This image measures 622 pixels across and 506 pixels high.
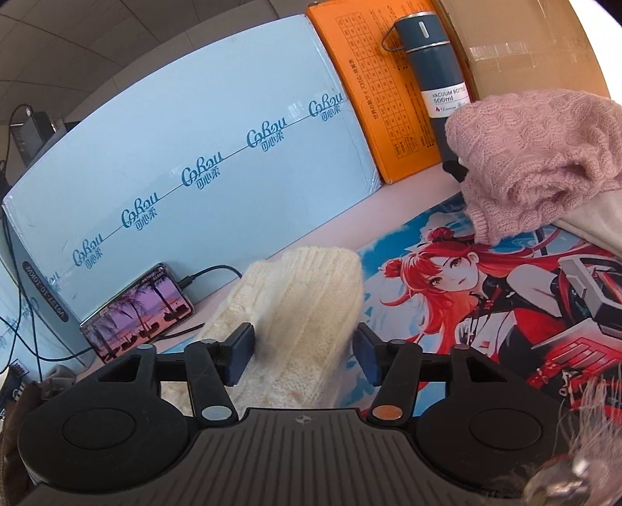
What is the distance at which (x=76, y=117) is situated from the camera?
273.6 cm

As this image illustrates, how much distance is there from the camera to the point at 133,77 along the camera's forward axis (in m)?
2.792

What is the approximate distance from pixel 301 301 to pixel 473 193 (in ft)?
0.593

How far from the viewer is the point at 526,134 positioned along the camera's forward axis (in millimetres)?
165

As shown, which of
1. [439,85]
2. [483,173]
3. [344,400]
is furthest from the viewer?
[439,85]

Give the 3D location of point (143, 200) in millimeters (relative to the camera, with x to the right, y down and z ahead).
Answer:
(-180, -68, 295)

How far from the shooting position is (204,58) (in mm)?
265

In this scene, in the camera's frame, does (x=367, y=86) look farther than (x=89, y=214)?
Yes

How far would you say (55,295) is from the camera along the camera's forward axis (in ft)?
1.109

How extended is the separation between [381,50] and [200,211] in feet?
1.072

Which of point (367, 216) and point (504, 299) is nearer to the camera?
point (504, 299)

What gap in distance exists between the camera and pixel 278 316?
0.131m

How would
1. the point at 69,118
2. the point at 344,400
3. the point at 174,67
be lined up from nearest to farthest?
the point at 344,400, the point at 174,67, the point at 69,118

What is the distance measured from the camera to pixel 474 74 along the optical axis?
0.306 metres

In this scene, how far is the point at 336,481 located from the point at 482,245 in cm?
23.4

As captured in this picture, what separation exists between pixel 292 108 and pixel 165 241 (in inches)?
8.71

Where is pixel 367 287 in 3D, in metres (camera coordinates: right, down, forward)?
(0.057, 0.023, 0.244)

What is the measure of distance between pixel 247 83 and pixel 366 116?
16.6cm

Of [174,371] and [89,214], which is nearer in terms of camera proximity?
[174,371]

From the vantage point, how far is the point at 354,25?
11.66 inches

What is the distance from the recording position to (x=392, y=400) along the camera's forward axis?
0.062 meters

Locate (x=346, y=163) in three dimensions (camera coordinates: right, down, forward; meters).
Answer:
(0.061, -0.129, 0.372)

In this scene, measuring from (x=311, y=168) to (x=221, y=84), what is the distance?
0.507 ft
